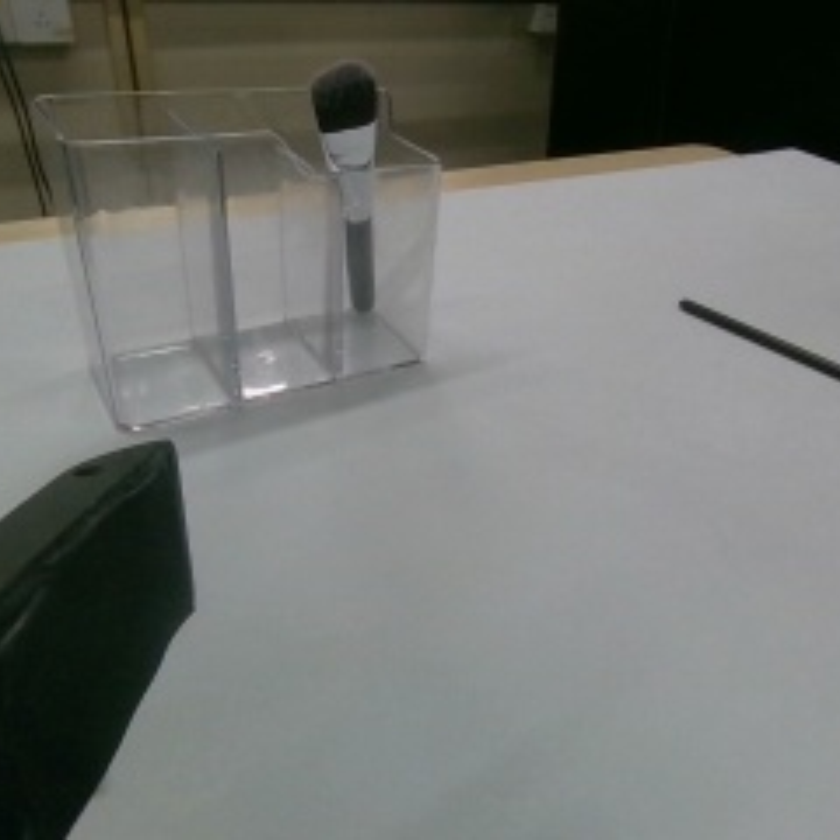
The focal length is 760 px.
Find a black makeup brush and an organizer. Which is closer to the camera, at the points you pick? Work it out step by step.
Black makeup brush: pixel (344, 96), depth ≈ 23.5 cm
Organizer: pixel (229, 323), depth ≈ 26.6 cm
Comparison: 23.5 < 26.6
Answer: black makeup brush
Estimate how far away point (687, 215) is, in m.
0.523
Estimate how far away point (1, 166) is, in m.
1.278
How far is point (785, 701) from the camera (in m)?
0.200
